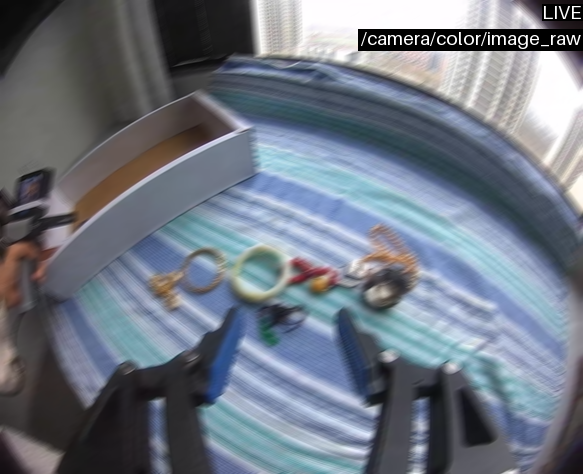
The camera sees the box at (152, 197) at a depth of 28.4 cm.
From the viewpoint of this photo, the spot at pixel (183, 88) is 57.2 cm away.
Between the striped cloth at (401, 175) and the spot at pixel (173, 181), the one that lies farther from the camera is the striped cloth at (401, 175).
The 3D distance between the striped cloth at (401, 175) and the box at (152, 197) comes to 44.2 cm.
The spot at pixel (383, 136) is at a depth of 42.2 cm.
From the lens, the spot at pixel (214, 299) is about 27.6 cm away.
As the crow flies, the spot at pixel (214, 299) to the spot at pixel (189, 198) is 17.1 cm.
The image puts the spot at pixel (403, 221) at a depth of 33.0 cm.
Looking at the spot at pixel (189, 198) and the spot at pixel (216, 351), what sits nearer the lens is the spot at pixel (216, 351).
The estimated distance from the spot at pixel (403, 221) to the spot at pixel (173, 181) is 36.5 cm.
